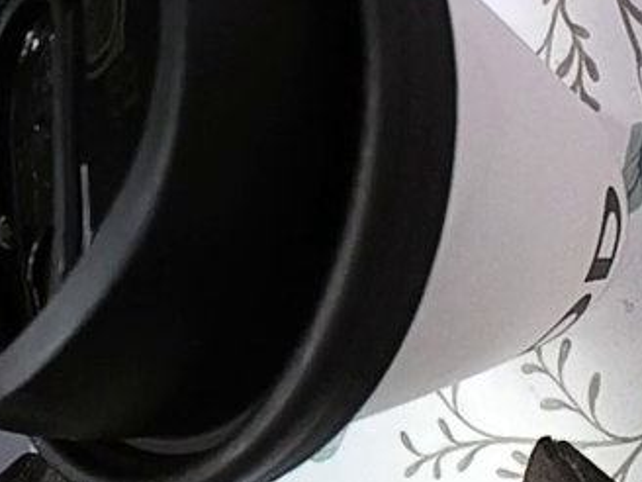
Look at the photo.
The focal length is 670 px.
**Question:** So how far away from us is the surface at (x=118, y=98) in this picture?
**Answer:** Roughly 59 millimetres

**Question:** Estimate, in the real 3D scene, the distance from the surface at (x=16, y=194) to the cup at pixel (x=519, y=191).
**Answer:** Roughly 60 millimetres

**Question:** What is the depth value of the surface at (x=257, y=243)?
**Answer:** Roughly 52 millimetres

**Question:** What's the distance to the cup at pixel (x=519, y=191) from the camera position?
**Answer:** Roughly 76 millimetres

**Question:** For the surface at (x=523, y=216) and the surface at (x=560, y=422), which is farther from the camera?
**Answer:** The surface at (x=560, y=422)

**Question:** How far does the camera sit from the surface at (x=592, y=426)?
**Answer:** Roughly 142 millimetres

